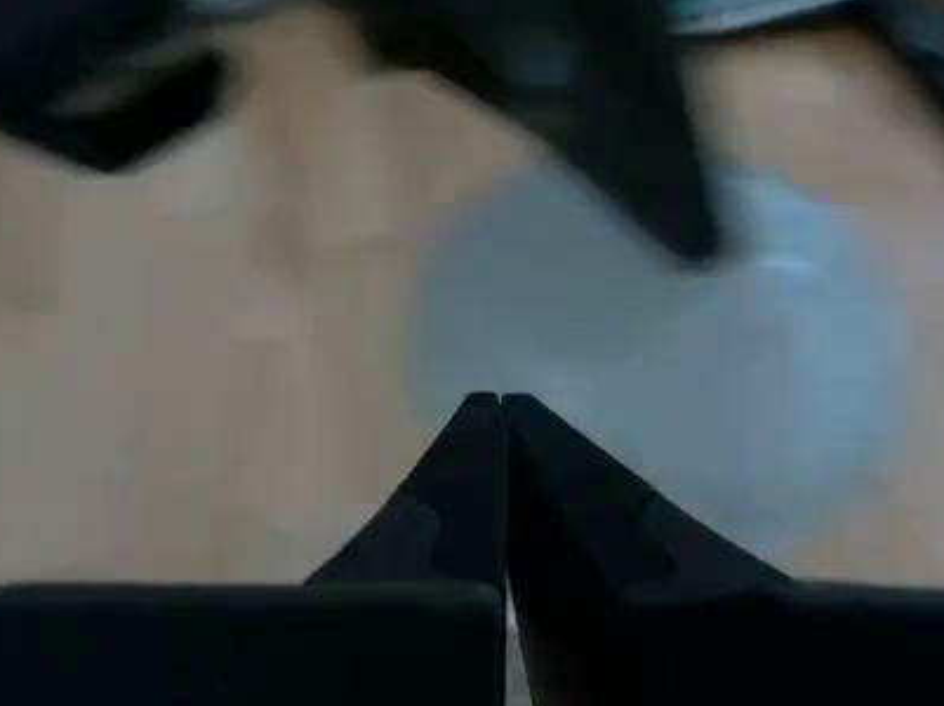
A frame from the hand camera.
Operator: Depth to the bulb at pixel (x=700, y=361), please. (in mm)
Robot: roughly 327 millimetres
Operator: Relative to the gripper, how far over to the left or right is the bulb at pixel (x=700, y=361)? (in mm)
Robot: right 106 millimetres
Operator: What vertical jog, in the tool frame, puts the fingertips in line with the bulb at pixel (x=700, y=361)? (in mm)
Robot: down 88 millimetres
